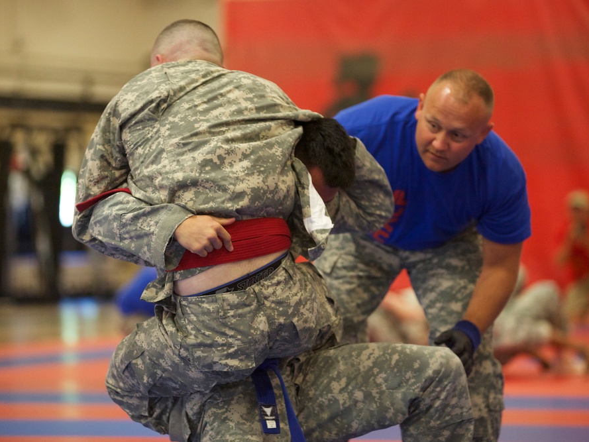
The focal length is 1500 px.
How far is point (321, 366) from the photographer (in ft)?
14.2

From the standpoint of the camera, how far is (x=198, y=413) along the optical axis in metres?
4.11

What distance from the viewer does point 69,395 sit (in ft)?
32.0

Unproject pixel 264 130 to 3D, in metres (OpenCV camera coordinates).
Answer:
(-0.08, -0.23, 3.91)

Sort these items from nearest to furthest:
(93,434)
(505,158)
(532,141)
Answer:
(505,158), (93,434), (532,141)

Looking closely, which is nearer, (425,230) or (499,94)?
(425,230)

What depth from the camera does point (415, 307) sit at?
1021 centimetres

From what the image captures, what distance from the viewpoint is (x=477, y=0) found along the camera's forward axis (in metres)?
17.0

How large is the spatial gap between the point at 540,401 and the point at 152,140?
17.7ft

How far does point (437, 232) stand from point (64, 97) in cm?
2280

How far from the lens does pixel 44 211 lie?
82.3 ft

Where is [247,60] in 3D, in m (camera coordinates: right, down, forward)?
(-0.54, -1.85, 17.38)

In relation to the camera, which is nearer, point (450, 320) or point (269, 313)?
point (269, 313)

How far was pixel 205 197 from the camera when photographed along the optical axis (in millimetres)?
3700

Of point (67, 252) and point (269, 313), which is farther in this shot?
point (67, 252)

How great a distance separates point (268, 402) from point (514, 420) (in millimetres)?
4068

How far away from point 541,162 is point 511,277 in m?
11.8

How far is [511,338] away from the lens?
9.96 meters

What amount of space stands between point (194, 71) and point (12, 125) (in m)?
21.4

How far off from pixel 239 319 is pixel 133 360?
0.40 metres

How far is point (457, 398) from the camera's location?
4140mm

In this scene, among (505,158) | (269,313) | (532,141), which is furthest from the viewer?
(532,141)

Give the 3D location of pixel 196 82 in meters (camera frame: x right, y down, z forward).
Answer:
(-0.26, -0.36, 3.94)
